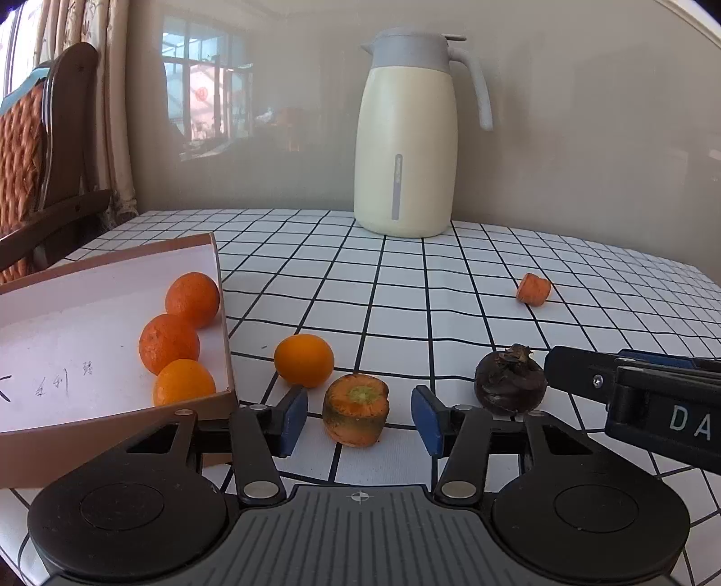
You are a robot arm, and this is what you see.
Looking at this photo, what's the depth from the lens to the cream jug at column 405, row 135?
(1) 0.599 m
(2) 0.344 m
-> 2
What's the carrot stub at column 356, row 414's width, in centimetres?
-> 2.9 cm
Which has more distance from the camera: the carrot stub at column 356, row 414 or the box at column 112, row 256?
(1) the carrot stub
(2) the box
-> 2
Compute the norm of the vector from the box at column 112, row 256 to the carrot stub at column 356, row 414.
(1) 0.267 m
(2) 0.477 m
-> 1
